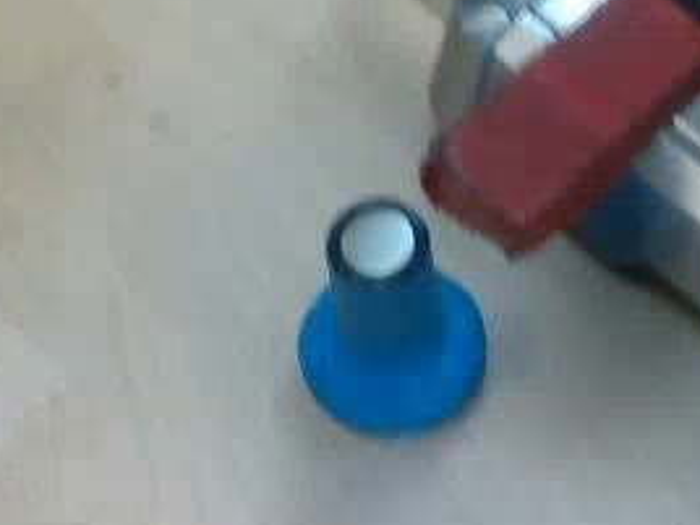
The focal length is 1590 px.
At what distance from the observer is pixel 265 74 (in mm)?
486

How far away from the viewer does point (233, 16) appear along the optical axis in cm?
49.8

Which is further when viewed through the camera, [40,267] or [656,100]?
[40,267]

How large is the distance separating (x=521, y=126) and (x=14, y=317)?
0.245 meters

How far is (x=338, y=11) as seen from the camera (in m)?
0.496

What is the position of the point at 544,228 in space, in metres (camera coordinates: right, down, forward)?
(0.030, -0.005, 0.243)

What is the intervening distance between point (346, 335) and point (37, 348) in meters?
0.095

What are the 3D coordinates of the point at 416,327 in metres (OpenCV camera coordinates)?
(0.017, 0.016, 0.396)

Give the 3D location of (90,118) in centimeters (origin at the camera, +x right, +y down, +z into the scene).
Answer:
(-7.7, -4.3, 48.4)

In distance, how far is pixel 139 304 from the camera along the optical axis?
1.484 ft

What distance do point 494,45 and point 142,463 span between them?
0.477ft

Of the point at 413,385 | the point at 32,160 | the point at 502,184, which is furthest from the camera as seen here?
the point at 32,160

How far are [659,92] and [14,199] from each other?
270 mm

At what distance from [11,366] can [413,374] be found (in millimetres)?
114

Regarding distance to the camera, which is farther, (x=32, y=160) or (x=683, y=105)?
(x=32, y=160)

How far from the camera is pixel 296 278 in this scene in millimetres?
452

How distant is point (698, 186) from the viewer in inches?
15.55

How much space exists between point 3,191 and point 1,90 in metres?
0.036

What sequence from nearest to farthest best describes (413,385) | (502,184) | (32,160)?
1. (502,184)
2. (413,385)
3. (32,160)

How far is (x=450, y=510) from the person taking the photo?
1.362 ft

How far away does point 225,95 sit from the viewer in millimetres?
484

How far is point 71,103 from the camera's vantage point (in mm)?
487

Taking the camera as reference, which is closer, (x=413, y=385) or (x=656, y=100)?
(x=656, y=100)
